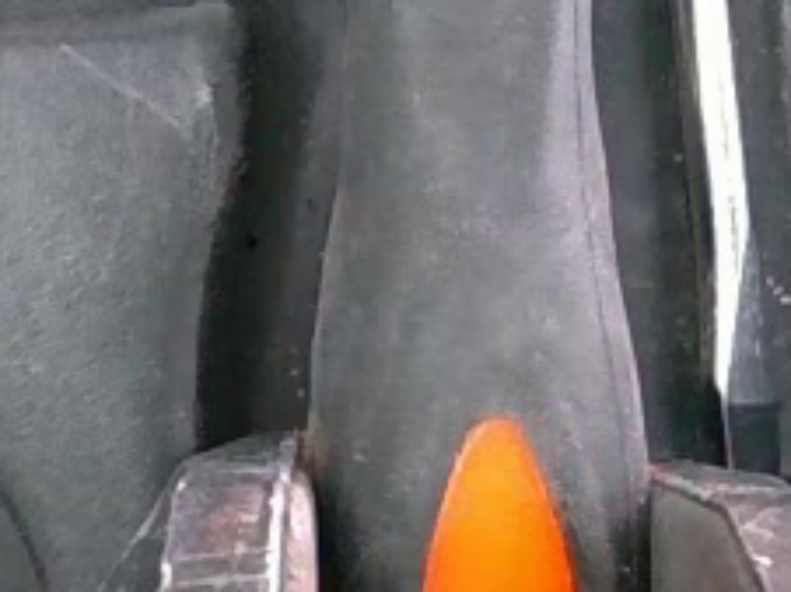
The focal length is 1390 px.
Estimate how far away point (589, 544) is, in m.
0.085
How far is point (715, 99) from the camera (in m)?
0.116
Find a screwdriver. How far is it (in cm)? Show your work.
Position in the image: (474, 422)
Edge pixels: (326, 272), (613, 270)
Size in the image = sqrt((613 - 326)^2 + (272 - 270)^2) = 287 px
Real size: about 1.8 cm
Distance from the camera = focal length * real size / size in the image = 1390 * 1.8 / 287 = 8.7 cm
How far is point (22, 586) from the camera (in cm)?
10.9
